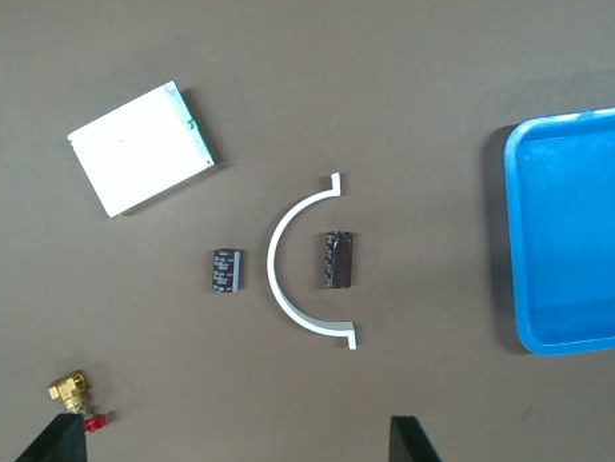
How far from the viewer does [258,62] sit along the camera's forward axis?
1.896 ft

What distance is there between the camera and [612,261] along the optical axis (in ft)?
2.021

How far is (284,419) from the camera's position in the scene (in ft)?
2.031

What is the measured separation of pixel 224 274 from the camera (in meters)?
0.570

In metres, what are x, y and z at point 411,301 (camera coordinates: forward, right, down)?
(0.612, 0.121, 0.082)

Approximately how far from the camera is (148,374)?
0.606 m

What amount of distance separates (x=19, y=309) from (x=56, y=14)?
34.3 centimetres

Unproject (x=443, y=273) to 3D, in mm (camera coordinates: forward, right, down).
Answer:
(611, 157, 49)

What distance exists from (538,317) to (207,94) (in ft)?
1.507

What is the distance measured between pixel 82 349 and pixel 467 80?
1.784 ft

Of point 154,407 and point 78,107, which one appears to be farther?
point 154,407

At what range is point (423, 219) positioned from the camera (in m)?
0.604

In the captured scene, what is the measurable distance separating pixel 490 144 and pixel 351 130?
157mm

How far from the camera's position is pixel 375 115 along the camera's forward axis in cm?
59.0

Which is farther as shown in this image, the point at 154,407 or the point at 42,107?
the point at 154,407

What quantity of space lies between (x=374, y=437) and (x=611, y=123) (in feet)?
1.455

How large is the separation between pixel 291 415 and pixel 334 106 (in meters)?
0.368

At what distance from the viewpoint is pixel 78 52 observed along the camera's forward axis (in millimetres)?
567

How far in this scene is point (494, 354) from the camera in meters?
0.623

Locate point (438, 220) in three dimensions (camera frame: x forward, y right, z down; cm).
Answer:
(60.4, 14.8, -1.1)
